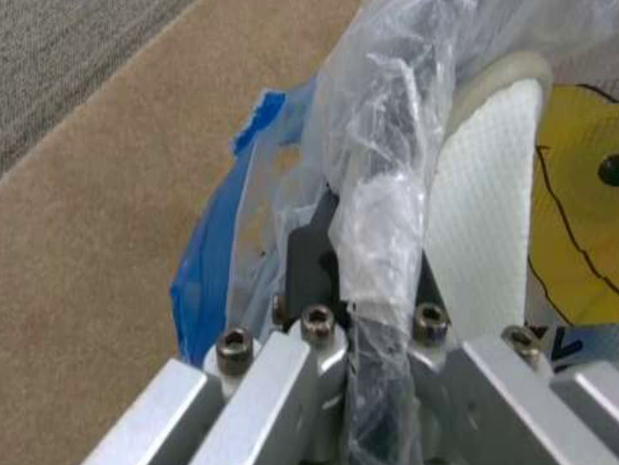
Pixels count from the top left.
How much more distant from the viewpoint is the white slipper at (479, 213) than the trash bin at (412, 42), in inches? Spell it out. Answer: two inches
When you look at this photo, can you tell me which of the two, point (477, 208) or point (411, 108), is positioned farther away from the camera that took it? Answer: point (477, 208)
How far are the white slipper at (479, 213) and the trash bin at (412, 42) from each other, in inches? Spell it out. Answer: three inches
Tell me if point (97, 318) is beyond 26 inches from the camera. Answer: no
